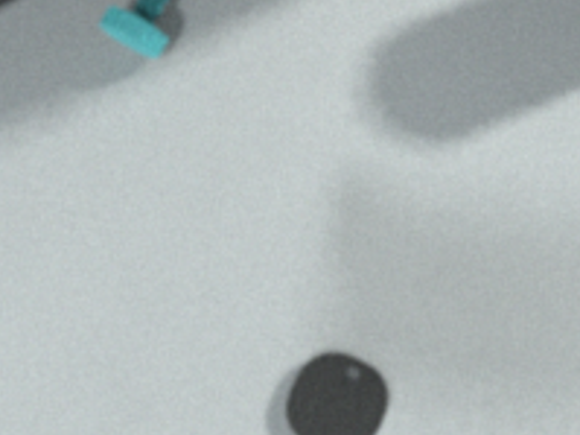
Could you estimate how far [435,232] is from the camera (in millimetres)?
231

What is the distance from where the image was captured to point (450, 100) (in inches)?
9.30

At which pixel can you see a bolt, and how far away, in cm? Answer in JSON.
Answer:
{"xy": [150, 4], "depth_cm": 24.0}

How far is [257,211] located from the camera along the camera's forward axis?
23.8 centimetres

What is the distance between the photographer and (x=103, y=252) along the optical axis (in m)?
0.241

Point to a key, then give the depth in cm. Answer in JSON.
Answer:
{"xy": [322, 433], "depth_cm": 22.4}

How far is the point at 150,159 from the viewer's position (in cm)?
24.3

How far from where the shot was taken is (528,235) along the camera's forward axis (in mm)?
228

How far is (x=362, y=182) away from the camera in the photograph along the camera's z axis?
0.236 m
